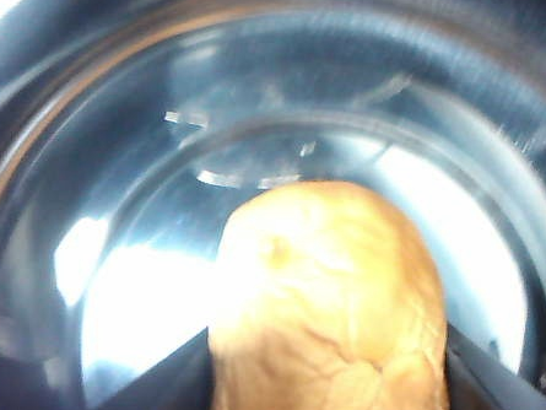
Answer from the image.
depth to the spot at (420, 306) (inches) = 4
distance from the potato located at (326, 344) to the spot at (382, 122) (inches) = 3
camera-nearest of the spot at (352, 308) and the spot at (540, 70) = spot at (352, 308)
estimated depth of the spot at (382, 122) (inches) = 6
